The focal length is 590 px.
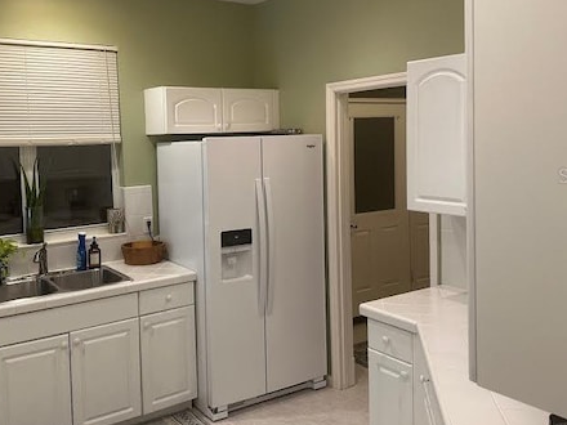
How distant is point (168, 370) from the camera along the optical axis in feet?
11.9

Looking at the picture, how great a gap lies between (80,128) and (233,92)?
1.08 m

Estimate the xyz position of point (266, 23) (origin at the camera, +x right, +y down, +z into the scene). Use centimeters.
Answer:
(-13, -144, 443)

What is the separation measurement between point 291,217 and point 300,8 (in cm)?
147

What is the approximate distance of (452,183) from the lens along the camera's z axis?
2.76 m

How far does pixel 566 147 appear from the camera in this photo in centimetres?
84

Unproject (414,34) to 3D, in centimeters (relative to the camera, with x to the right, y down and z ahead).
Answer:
(73, -101, 336)

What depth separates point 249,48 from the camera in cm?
457

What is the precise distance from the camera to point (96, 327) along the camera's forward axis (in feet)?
10.9

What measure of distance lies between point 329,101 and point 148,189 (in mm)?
1384

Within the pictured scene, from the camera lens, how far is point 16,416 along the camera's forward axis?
3090 millimetres

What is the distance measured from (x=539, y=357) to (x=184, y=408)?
10.7ft

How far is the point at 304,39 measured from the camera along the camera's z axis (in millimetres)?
4107

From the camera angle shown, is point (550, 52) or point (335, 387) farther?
point (335, 387)

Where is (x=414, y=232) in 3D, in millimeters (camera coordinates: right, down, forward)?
(1210, 179, 5678)

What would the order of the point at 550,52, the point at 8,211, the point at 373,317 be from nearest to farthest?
1. the point at 550,52
2. the point at 373,317
3. the point at 8,211

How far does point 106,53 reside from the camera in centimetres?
383

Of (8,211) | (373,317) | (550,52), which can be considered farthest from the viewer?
(8,211)

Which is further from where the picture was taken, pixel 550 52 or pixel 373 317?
pixel 373 317

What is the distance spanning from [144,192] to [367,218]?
83.1 inches

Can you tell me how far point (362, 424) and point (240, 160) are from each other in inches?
68.7

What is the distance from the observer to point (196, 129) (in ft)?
13.0
